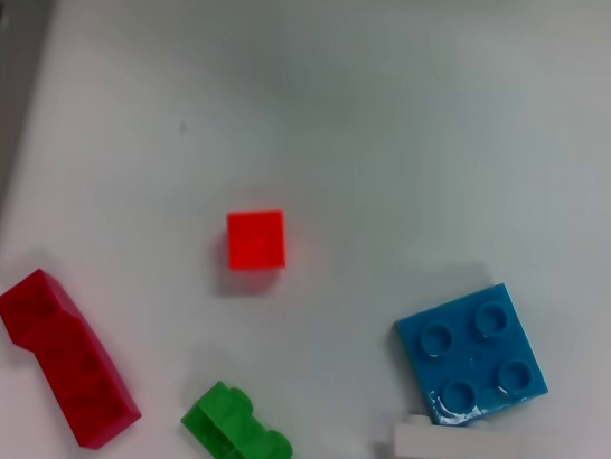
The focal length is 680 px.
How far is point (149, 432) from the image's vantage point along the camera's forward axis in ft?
0.637

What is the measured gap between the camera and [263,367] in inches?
7.73

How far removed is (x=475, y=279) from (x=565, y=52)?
75 millimetres

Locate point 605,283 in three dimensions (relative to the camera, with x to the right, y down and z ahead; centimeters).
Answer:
(8.6, 1.6, 19.8)

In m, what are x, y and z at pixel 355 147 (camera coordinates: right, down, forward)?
(0.015, -0.025, 0.205)

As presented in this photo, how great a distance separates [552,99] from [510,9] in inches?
1.22

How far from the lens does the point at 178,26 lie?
0.695 feet

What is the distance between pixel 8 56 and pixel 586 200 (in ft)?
0.542

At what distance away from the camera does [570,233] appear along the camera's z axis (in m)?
0.201

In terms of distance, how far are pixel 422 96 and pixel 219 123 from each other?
6.2 centimetres

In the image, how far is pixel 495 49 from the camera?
0.209 meters

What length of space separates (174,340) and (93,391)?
2.5cm

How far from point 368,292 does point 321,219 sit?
1.00 inches

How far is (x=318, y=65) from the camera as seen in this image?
0.209 metres

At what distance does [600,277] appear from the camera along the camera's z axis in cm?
19.9

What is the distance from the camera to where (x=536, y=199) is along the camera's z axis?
0.202 meters

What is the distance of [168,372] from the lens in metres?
0.197

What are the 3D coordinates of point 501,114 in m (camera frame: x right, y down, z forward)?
(0.059, -0.035, 0.206)
